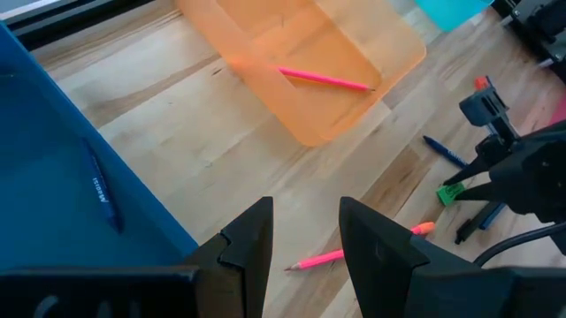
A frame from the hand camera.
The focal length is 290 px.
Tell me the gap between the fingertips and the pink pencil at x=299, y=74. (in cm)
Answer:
roughly 26.4cm
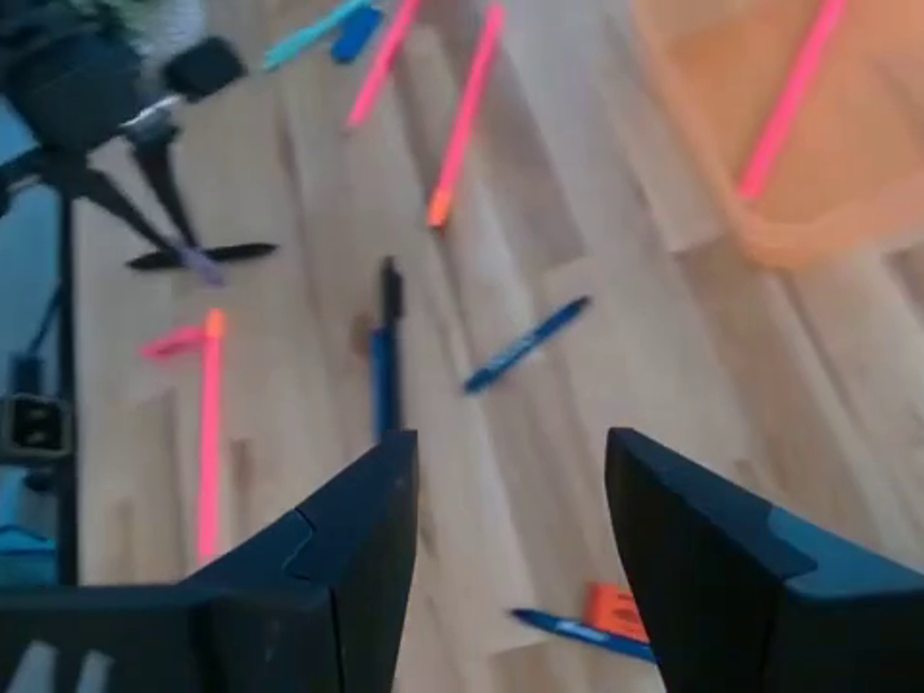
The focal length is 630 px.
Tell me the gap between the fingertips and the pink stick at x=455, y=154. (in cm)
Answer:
roughly 34.7cm
